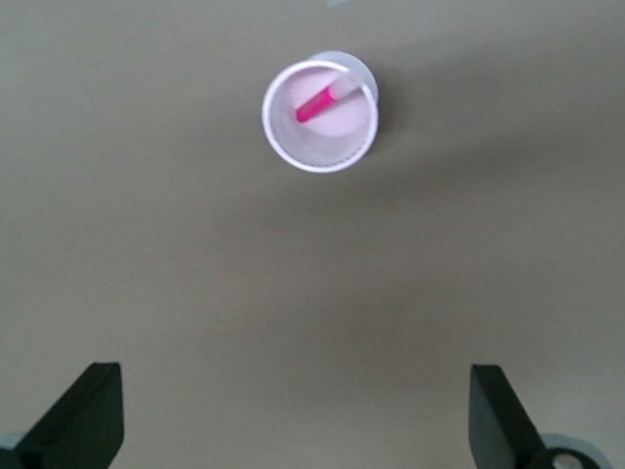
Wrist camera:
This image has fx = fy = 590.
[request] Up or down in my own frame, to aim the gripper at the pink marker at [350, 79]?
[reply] up
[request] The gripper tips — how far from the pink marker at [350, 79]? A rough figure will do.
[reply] 30 cm
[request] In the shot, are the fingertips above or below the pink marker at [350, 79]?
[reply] below
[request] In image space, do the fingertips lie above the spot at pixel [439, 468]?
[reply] yes
